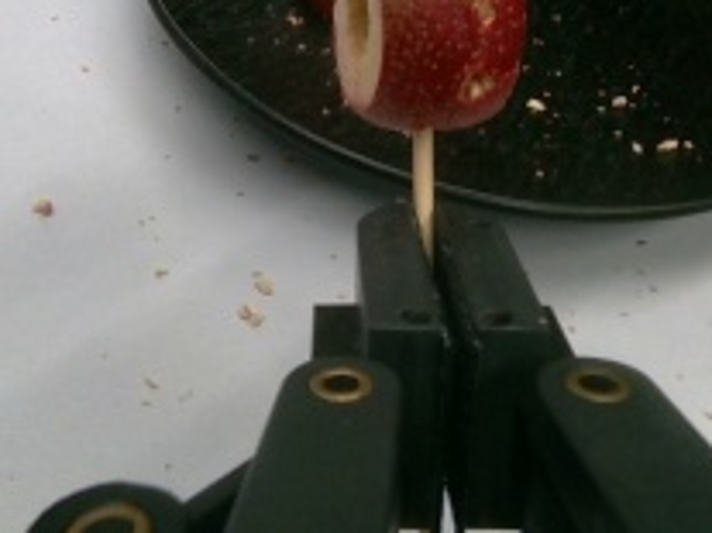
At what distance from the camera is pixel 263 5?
0.648 ft

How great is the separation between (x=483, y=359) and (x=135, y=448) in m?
0.086

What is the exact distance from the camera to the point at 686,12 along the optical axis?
0.747 feet

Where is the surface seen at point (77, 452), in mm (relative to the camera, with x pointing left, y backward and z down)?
(51, -138, 34)

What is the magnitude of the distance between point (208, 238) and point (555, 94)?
3.93 inches

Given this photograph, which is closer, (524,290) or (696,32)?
(524,290)

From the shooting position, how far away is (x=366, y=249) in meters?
0.095

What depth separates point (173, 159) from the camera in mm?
181

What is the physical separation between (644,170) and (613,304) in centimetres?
3.2

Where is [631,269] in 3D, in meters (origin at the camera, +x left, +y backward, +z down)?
(-0.066, -0.180, 0.001)

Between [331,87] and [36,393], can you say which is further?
[331,87]

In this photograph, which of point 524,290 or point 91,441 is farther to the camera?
point 91,441

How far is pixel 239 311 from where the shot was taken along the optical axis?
15.9 centimetres

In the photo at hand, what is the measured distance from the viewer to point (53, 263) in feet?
0.526

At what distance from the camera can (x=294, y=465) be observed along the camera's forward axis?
62 millimetres

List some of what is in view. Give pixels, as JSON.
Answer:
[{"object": "thin wooden skewer", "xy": [424, 166]}]

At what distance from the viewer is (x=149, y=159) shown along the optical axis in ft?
0.590

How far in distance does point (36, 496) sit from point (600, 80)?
17.0 cm
